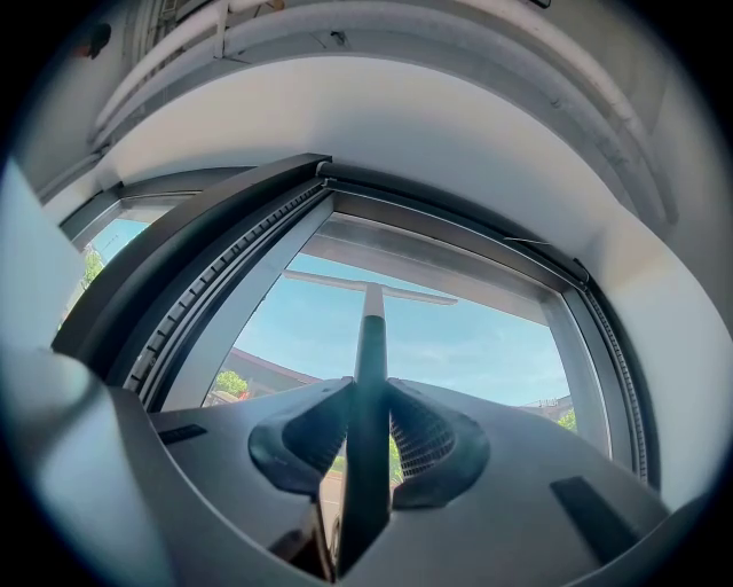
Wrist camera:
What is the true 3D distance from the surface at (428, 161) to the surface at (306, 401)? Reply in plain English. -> distance from the surface at (428, 161) to the surface at (306, 401) is roughly 479 millimetres
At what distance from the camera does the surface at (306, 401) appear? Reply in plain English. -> Looking through the camera, the surface at (306, 401) is about 73 millimetres away.
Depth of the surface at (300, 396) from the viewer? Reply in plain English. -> Looking through the camera, the surface at (300, 396) is about 79 millimetres away.
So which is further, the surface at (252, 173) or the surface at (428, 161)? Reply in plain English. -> For the surface at (252, 173) versus the surface at (428, 161), the deeper object is the surface at (428, 161).
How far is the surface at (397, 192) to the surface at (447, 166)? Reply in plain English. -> Taking depth into account, the surface at (397, 192) and the surface at (447, 166) are 168 millimetres apart.
